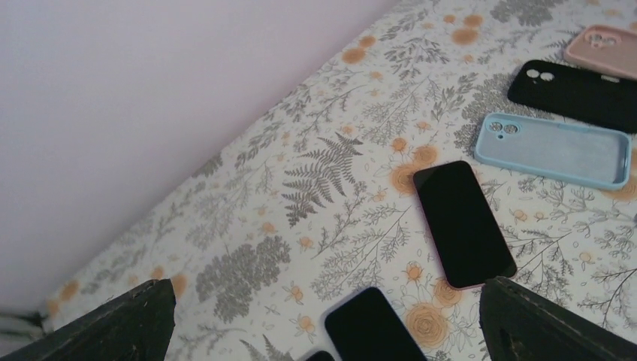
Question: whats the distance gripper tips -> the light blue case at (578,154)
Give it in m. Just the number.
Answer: 0.414

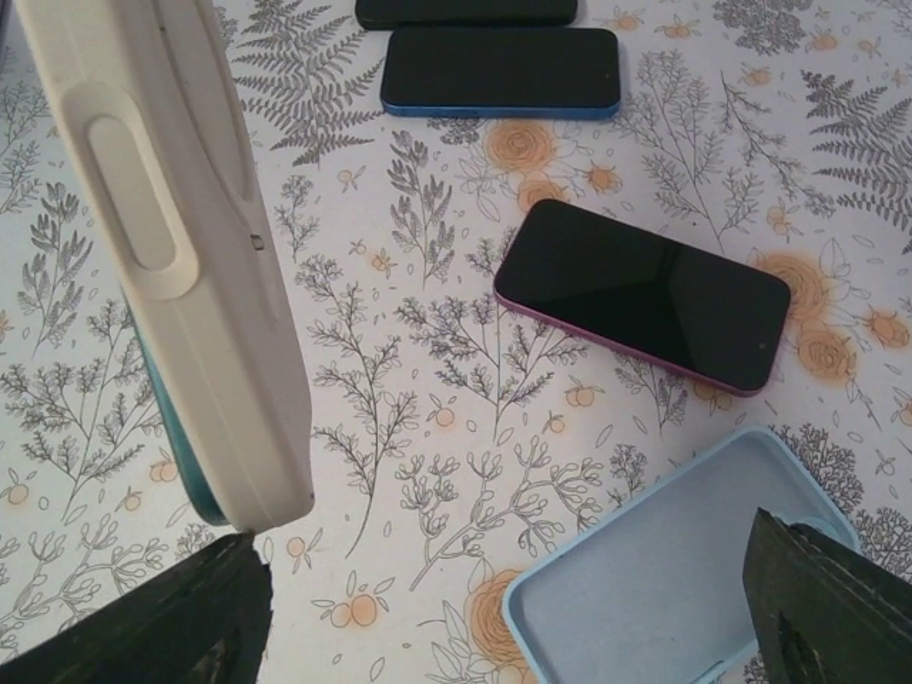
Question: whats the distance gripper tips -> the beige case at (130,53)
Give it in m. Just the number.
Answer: 0.088

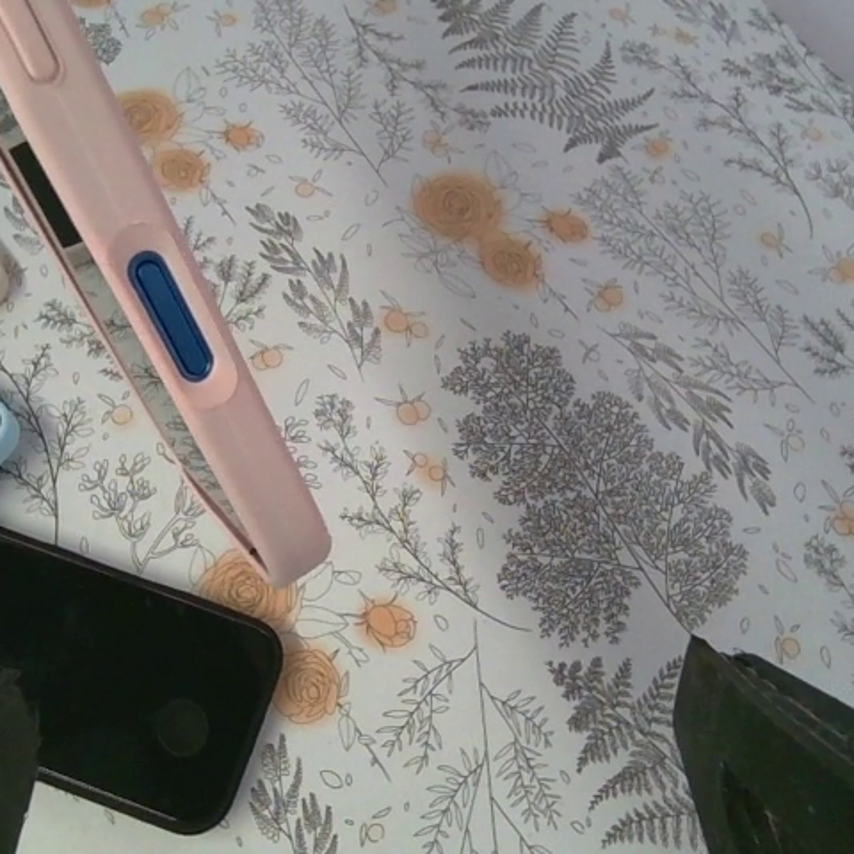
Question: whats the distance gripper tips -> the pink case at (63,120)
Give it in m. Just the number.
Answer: 0.080

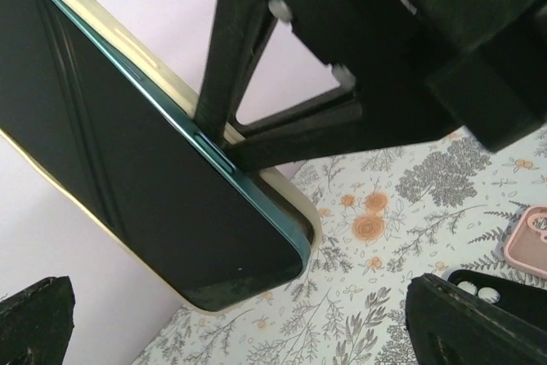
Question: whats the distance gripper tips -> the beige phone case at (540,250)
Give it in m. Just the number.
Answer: 0.380

